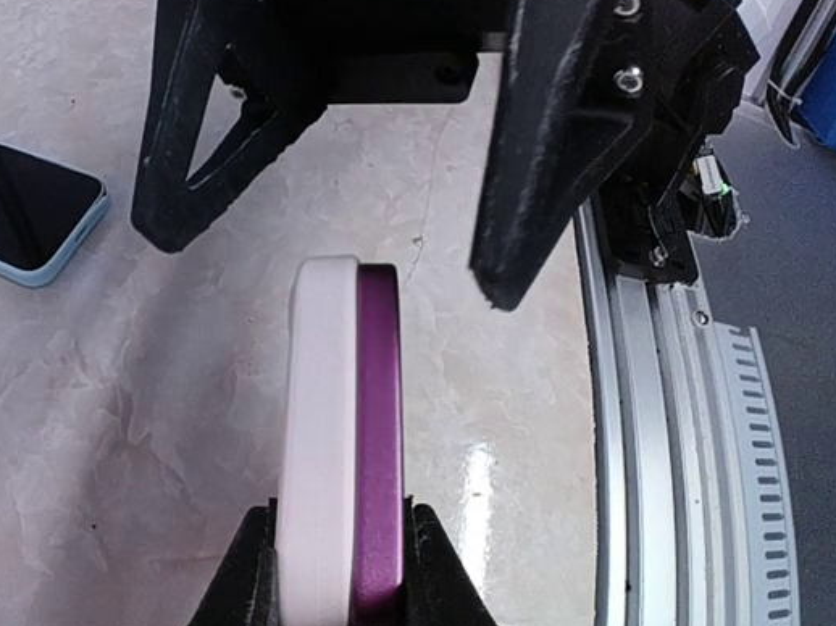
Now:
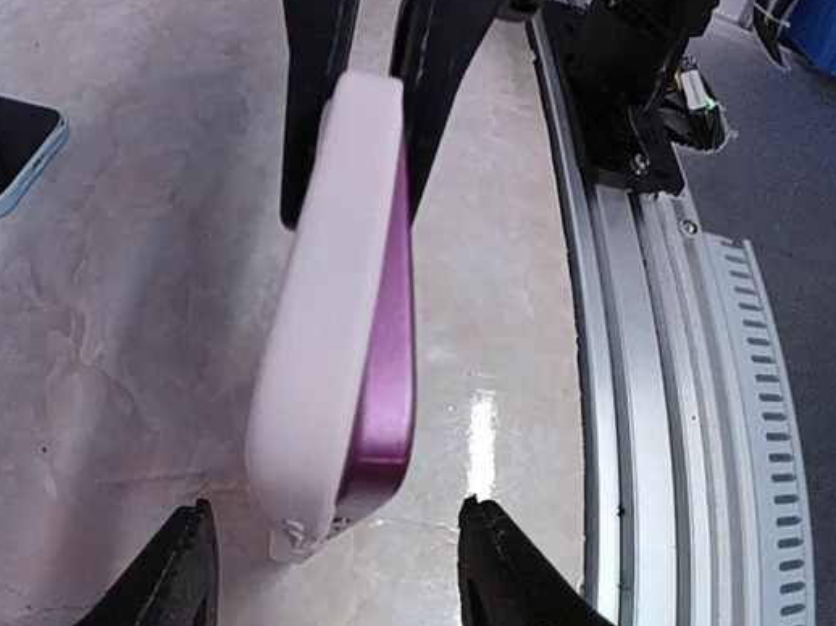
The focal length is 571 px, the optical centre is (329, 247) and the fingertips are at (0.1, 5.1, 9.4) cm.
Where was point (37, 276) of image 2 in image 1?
[82, 351]
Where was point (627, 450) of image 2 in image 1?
[635, 531]
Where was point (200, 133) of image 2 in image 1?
[242, 213]
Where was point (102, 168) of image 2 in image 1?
[145, 243]
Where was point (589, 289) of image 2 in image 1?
[607, 378]
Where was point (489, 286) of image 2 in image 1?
[516, 377]
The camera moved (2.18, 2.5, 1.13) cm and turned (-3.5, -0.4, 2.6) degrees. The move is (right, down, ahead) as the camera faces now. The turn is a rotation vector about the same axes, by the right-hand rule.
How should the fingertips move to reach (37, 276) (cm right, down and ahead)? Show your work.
In image 1: (82, 351)
Lens distortion: too large to triangulate
Estimated depth ≈ 23.5 cm
Right of the camera ≈ -13.2 cm
Down from the camera ≈ 1.3 cm
From the fingertips = (right, down, depth) - fingertips = (-13.2, 1.3, 23.5) - (0.1, 5.1, 9.4) = (-13.3, -3.8, 14.1) cm
Would the fingertips close on that exact spot? no
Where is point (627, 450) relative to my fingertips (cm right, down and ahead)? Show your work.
In image 1: (635, 531)
Lens distortion: too large to triangulate
Estimated depth ≈ 20.9 cm
Right of the camera ≈ 12.6 cm
Down from the camera ≈ 8.6 cm
From the fingertips = (right, down, depth) - fingertips = (12.6, 8.6, 20.9) - (0.1, 5.1, 9.4) = (12.5, 3.5, 11.5) cm
Would the fingertips close on that exact spot? no
